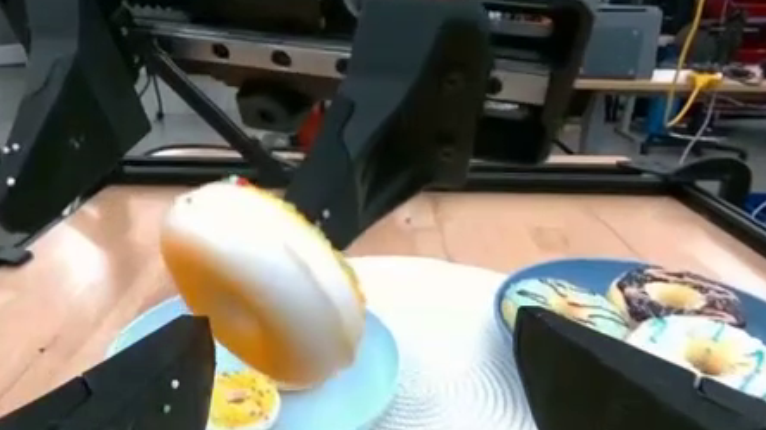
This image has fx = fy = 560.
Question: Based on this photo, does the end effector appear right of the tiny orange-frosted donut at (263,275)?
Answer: yes

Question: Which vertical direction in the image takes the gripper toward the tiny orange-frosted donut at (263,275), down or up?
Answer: up

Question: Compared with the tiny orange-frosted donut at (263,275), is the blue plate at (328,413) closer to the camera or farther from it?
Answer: farther

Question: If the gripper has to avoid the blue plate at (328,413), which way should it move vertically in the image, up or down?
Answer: up

